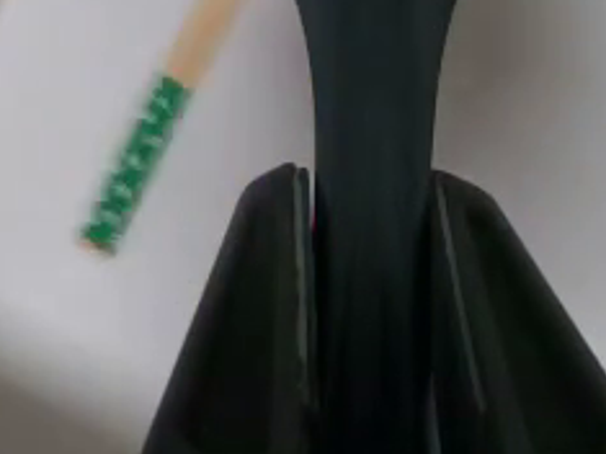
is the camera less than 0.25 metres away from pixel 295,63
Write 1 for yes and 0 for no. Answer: 0
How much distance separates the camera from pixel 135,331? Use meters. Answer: 0.330
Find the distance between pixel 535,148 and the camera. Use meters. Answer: 0.325
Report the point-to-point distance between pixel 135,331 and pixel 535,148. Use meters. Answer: 0.170
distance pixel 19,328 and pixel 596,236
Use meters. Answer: 0.226
